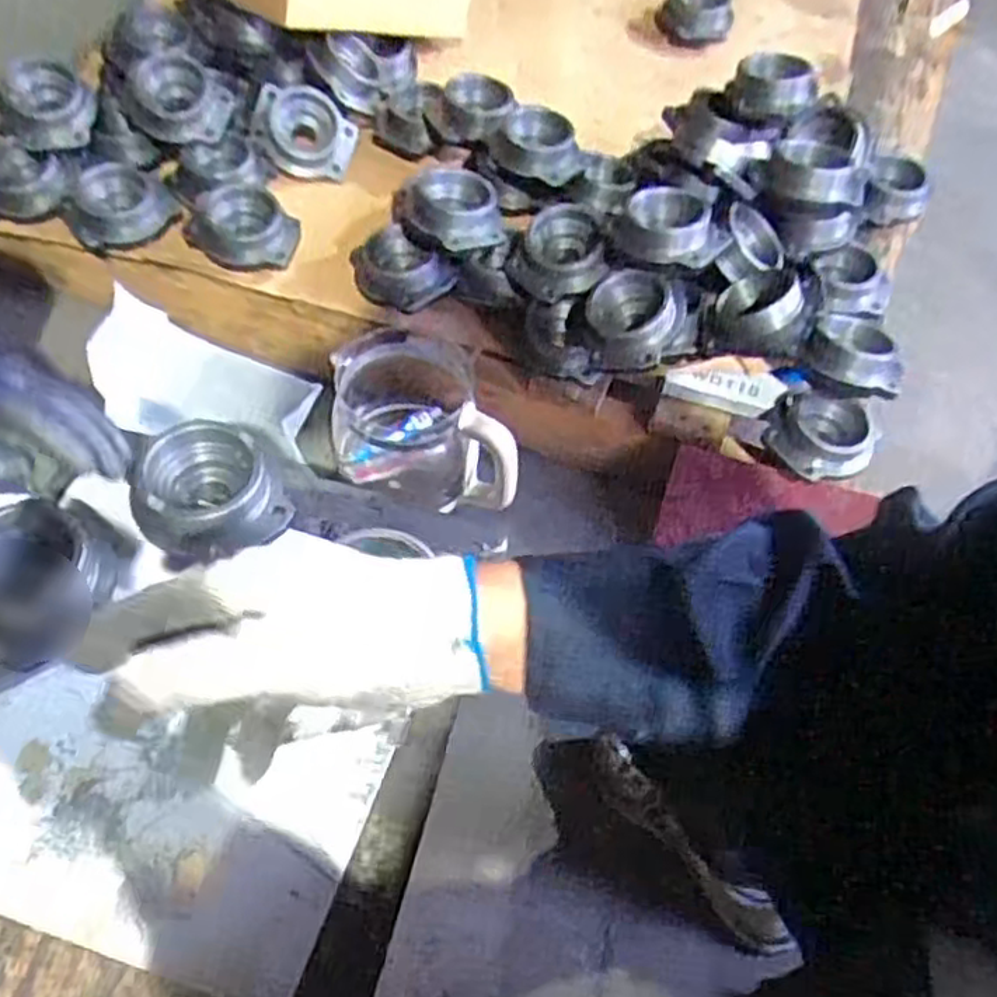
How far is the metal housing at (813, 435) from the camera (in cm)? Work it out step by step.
Edge pixels: (763, 435), (877, 436)
Real size ≈ 11.7 cm
Apparent size = √((877 − 763)² + (436 − 435)²) = 114 px
Focal length ≈ 860 px
Distance from the camera = focal length × real size / apparent size = 860 × 11.7 / 114 = 88.3 cm
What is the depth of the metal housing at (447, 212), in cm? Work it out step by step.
Edge pixels: (393, 210), (501, 210)
Real size ≈ 11.6 cm
Apparent size = 501 − 393 = 108 px
Distance from the camera = focal length × real size / apparent size = 860 × 11.6 / 108 = 92.4 cm
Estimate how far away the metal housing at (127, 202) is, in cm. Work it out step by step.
Edge pixels: (62, 207), (179, 208)
Real size ≈ 13.6 cm
Apparent size = √((179 − 62)² + (208 − 207)²) = 117 px
Distance from the camera = focal length × real size / apparent size = 860 × 13.6 / 117 = 100.0 cm
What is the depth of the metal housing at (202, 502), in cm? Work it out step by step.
Edge pixels: (129, 502), (292, 502)
Real size ≈ 11.3 cm
Apparent size = 292 − 129 = 163 px
Distance from the camera = focal length × real size / apparent size = 860 × 11.3 / 163 = 59.6 cm
